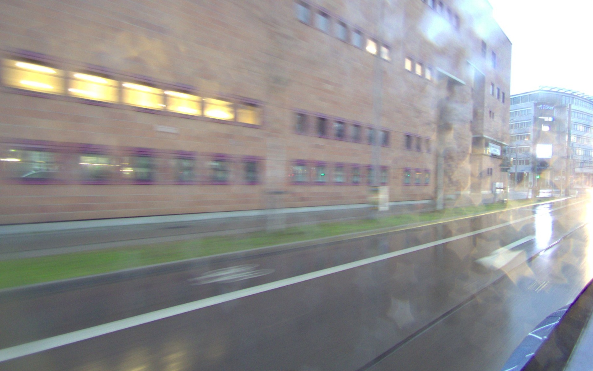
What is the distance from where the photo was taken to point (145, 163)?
9.09 m

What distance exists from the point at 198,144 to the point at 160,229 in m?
3.01

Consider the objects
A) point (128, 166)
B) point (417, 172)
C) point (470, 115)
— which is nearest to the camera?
point (128, 166)

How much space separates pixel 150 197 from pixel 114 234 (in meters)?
1.33

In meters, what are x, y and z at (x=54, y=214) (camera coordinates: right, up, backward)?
(-5.89, -0.78, -7.57)

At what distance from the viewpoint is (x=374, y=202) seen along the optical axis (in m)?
11.6

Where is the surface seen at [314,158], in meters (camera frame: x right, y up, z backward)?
(0.93, 0.96, -13.14)

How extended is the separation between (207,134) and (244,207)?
2775 millimetres

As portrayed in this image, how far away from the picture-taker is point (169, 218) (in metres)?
9.36

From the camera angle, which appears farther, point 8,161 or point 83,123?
point 83,123

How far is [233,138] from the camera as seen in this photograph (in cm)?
1063

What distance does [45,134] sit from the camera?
7431mm

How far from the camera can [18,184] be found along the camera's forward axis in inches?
281

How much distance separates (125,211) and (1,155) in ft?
9.40

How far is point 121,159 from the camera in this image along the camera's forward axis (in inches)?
333

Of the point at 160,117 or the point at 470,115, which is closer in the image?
the point at 160,117

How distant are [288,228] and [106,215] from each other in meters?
4.96

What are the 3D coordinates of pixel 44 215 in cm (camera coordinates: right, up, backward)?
(-603, -78, -746)

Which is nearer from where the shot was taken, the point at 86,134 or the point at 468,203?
the point at 86,134

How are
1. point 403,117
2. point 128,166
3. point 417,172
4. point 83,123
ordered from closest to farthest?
point 83,123
point 128,166
point 403,117
point 417,172

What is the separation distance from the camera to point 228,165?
1078 centimetres

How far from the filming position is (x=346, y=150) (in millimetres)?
14447

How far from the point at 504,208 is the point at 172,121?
1863 cm
